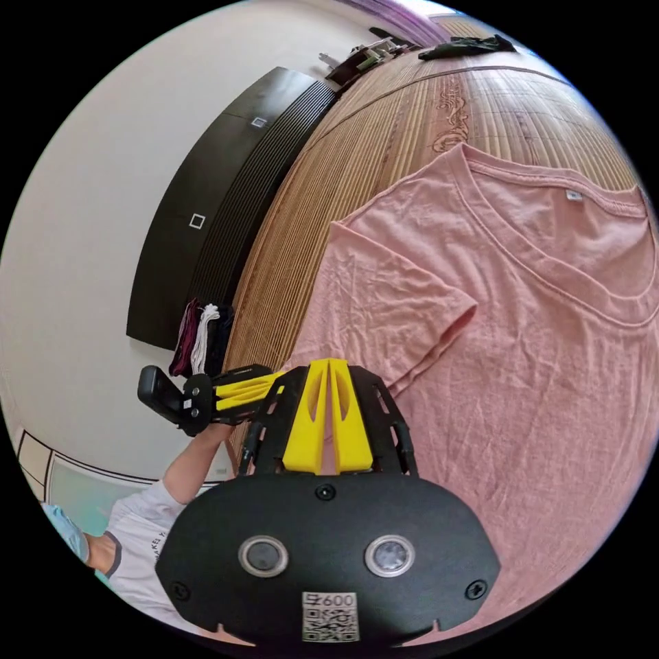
Q1. Less than 0.1 metres from the camera: is that where pixel (x=329, y=189) is?
(A) No (B) Yes
A1. A

Q2. Less than 2 metres from the camera: is that where pixel (x=241, y=250) is?
(A) No (B) Yes
A2. B

Q3. Less than 2 metres from the camera: is that where pixel (x=250, y=236) is?
(A) Yes (B) No
A3. A

Q4. Less than 0.3 metres from the camera: is that where pixel (x=354, y=225) is?
(A) No (B) Yes
A4. B

Q5. Less than 0.5 metres from the camera: is that where pixel (x=272, y=344) is?
(A) No (B) Yes
A5. B

Q6. Less than 0.08 metres from the camera: is that where pixel (x=381, y=488) is?
(A) Yes (B) No
A6. A

